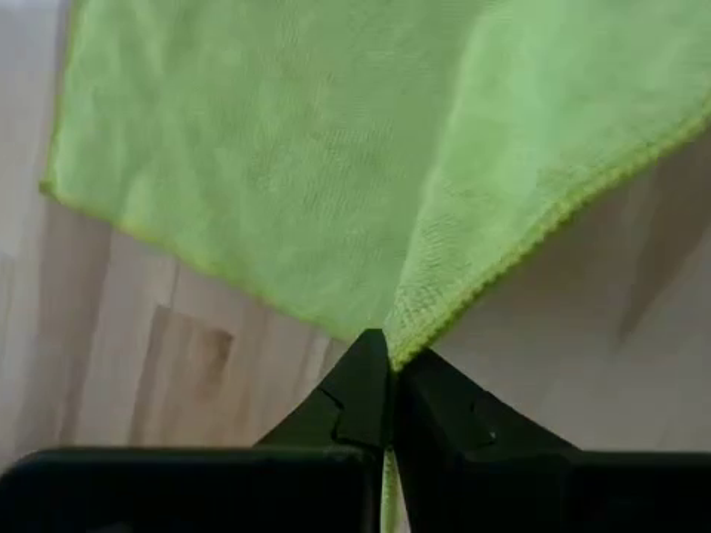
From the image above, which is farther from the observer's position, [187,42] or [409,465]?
[187,42]

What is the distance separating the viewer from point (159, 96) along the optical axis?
8.31 inches

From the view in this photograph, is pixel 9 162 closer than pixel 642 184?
No

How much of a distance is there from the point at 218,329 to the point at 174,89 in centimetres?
10.8

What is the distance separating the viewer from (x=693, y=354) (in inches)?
6.64

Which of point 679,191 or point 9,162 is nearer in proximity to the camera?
point 679,191

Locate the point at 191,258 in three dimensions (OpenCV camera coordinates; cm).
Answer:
(-7.4, -0.4, 21.6)

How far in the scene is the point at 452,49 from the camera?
0.178 metres

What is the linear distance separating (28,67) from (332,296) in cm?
18.5

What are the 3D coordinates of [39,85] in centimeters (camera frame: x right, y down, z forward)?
(-15.2, -8.7, 22.7)

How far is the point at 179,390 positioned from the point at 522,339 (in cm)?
15.6

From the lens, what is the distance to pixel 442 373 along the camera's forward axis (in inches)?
3.24

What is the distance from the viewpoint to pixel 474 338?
18.7 cm

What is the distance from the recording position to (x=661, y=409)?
0.173m

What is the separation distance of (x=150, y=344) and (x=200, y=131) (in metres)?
0.103

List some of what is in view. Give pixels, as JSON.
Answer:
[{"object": "towel", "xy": [402, 324]}]

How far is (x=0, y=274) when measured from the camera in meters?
0.247

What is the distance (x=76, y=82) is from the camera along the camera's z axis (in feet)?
0.726
